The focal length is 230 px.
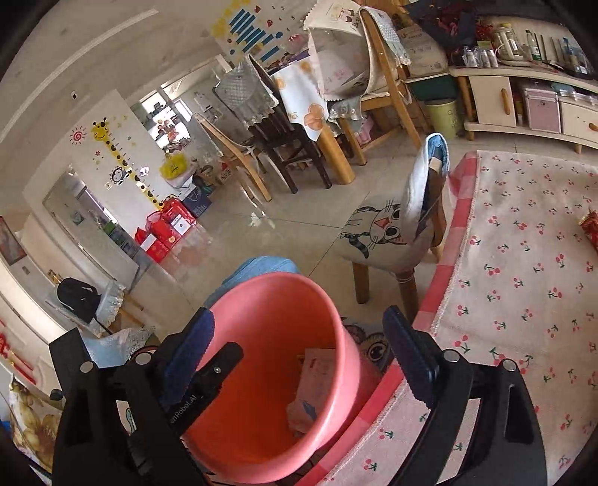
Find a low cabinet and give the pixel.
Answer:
(523, 105)

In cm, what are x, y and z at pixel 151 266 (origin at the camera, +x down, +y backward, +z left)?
(26.3, -268.9, 204.6)

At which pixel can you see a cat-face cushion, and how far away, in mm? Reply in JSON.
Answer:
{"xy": [378, 232], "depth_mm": 564}

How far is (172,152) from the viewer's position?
2.671m

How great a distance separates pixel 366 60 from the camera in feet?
2.795

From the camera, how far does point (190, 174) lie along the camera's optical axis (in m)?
2.733

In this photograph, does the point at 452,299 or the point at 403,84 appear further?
the point at 403,84

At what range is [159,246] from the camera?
8.084ft

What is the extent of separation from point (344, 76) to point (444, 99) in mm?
611

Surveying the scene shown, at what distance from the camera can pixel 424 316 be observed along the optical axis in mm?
184

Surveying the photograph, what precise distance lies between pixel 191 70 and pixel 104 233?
10.961 feet

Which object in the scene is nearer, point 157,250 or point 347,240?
point 347,240

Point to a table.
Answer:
(523, 262)

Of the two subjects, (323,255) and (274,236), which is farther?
(274,236)

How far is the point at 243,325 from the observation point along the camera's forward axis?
0.291 meters

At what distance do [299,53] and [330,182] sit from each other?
824 mm

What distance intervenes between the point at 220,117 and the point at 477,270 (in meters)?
1.832

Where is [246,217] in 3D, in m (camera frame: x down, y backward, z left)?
(-0.250, -1.884, 0.453)

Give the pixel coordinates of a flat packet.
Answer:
(318, 378)

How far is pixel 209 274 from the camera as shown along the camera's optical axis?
156.2 cm

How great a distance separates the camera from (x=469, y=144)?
97.0 centimetres
